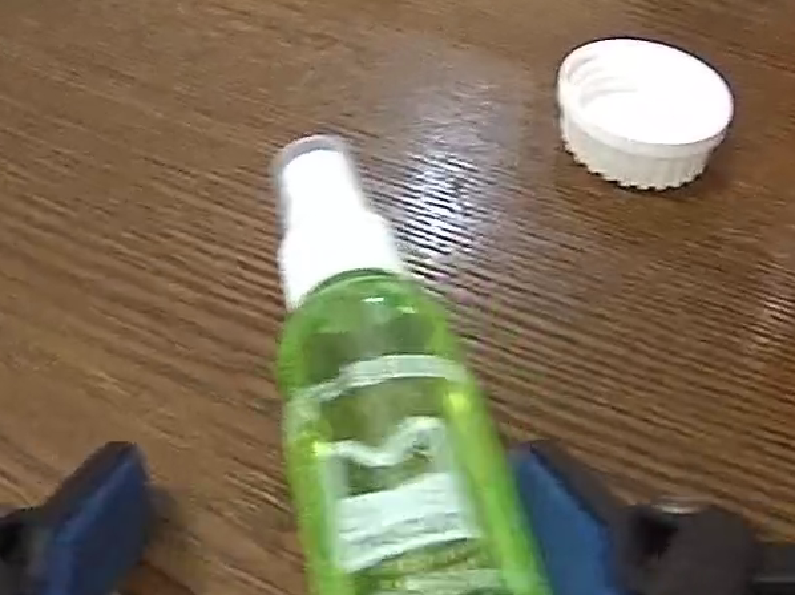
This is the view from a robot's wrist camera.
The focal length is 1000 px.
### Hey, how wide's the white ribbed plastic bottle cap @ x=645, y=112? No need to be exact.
40 mm, roughly.

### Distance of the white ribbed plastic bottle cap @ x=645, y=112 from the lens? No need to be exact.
It's 223 mm away.

